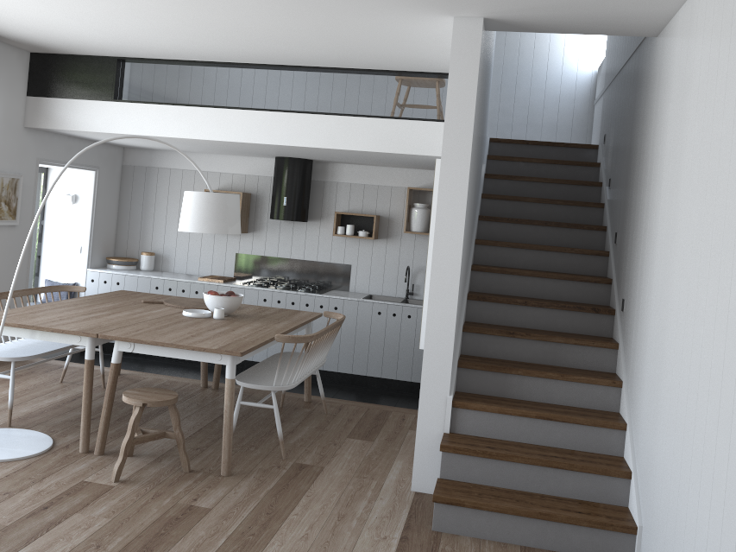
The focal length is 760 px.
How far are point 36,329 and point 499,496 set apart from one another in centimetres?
295

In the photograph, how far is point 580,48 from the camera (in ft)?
25.7

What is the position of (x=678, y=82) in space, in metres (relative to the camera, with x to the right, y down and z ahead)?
(1.58, -0.98, 3.85)

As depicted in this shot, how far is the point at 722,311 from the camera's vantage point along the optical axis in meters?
2.82

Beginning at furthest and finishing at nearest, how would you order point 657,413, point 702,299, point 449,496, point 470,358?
1. point 470,358
2. point 449,496
3. point 657,413
4. point 702,299

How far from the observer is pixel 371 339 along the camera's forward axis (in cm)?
785

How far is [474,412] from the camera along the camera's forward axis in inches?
182

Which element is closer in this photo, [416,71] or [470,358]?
[470,358]

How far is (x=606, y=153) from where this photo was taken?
21.5ft

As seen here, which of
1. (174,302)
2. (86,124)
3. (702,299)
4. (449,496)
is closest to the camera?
(702,299)

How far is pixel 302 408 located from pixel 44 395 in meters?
2.02

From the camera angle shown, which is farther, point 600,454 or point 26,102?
point 26,102

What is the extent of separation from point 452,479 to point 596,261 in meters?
2.23

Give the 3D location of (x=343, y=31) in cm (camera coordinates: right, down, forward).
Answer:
(-17, -166, 506)

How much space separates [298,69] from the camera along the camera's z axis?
256 inches

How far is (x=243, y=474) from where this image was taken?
15.4 feet

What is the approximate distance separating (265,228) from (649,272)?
16.8 ft

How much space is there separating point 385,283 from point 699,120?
5.21 metres

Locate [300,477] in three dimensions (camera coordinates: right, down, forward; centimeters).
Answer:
(-41, 122, 474)

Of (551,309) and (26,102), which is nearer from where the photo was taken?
(551,309)

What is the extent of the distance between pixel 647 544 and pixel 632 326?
1.31m

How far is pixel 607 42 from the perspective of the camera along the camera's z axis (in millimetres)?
7207

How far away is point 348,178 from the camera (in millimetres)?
8366
